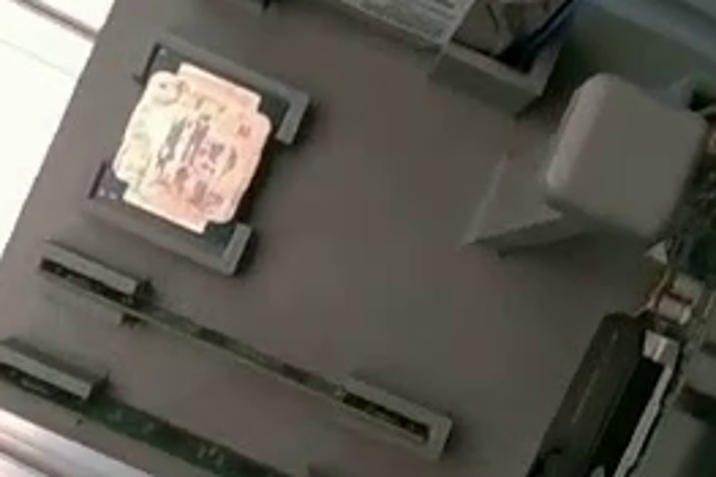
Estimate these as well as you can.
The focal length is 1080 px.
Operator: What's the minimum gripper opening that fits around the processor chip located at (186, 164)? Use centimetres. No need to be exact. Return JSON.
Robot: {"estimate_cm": 4}
